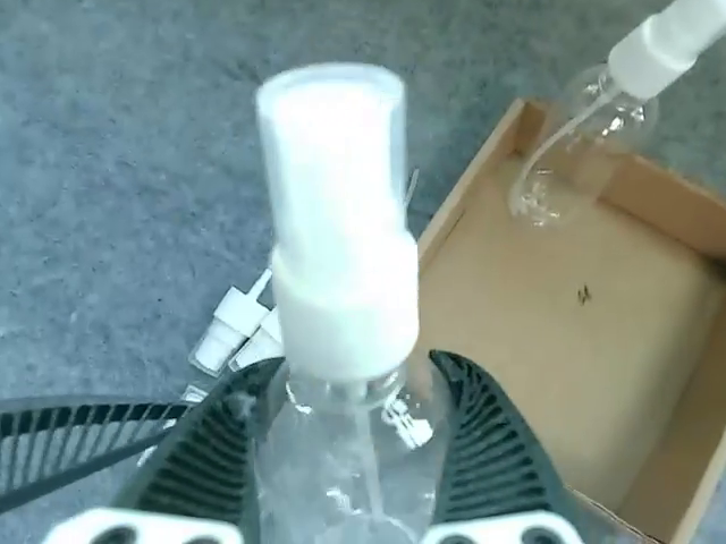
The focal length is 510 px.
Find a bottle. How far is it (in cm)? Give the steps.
Position in the image: (604, 118)
Edges: (575, 77), (651, 131)
Size in the image = sqrt((651 - 575)^2 + (131 - 77)^2) = 93 px
True size ≈ 3.6 cm
Depth = focal length * true size / size in the image = 510 * 3.6 / 93 = 19.7 cm
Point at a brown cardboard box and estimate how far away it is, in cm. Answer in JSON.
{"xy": [614, 376], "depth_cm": 25.3}
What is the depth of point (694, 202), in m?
0.248
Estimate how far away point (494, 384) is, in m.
0.106
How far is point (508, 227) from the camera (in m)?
0.276
